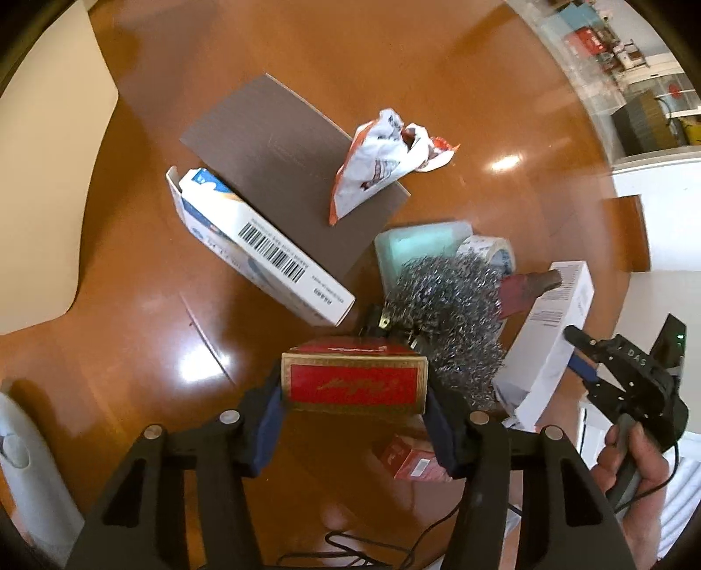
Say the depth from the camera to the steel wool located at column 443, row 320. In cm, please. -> 15.1
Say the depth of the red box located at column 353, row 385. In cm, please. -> 9.1
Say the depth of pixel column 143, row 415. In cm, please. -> 13.5
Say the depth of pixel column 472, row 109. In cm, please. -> 22.0
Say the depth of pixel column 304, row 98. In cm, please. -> 16.4
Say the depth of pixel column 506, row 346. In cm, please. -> 24.1
